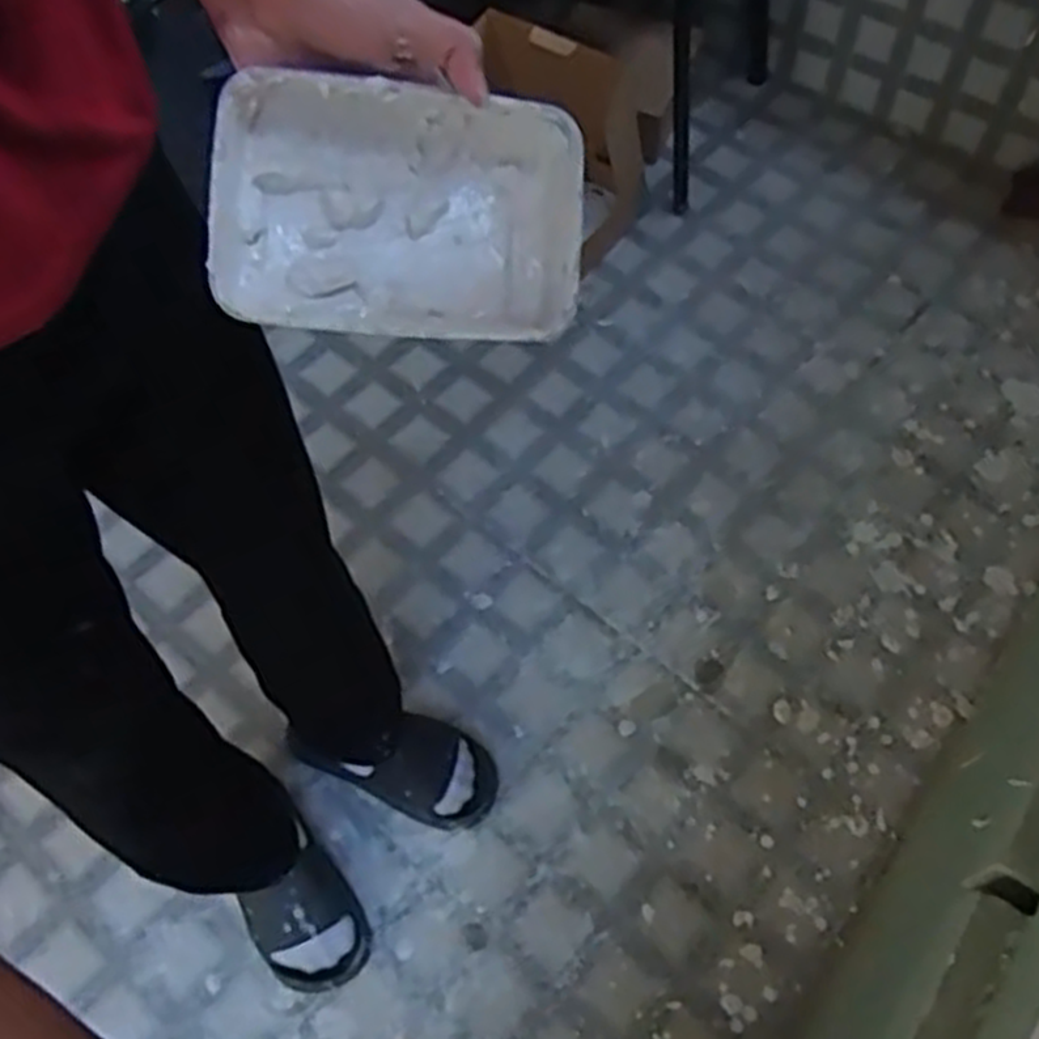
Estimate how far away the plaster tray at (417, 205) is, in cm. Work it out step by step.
Edges: (208, 205), (584, 205)
Actual size ≈ 17.9 cm
Size in pixels = 584 − 208 = 376 px
Focal length ≈ 1020 px
Distance from the camera = focal length × actual size / size in pixels = 1020 × 17.9 / 376 = 48.6 cm
